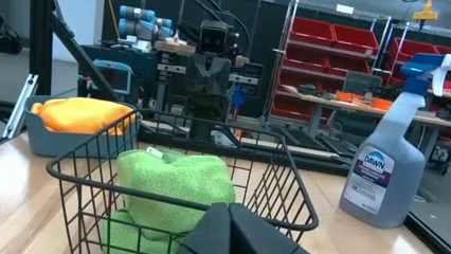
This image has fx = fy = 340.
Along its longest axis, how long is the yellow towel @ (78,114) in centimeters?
Approx. 14.6cm
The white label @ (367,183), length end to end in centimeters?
Approx. 9.2cm
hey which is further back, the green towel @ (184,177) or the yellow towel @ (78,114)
The yellow towel
